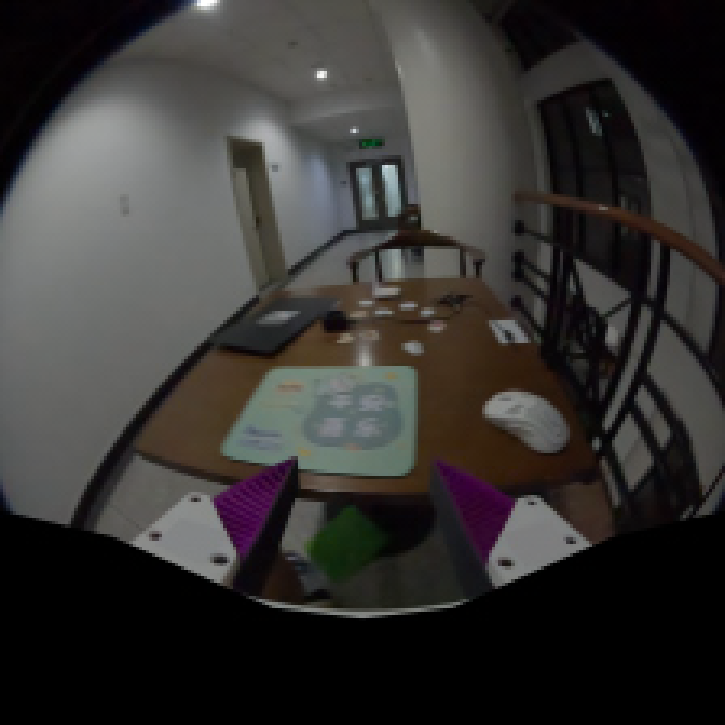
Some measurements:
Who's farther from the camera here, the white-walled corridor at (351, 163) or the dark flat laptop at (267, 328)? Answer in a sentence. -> Out of the white-walled corridor at (351, 163) and the dark flat laptop at (267, 328), the one further from the camera is the white-walled corridor.
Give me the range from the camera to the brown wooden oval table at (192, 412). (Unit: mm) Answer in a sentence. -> The z-distance from the camera to the brown wooden oval table at (192, 412) is 431mm.
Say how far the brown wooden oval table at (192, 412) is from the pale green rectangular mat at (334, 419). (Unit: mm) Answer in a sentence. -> The real-world distance between the brown wooden oval table at (192, 412) and the pale green rectangular mat at (334, 419) is approximately 267mm.
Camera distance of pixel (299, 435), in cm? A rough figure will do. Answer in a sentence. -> The camera sees pixel (299, 435) at a depth of 37cm.
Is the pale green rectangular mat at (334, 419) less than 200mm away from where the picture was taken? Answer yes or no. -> No.
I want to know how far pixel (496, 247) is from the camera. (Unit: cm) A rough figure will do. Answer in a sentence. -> Measured from the camera, pixel (496, 247) is 144cm away.
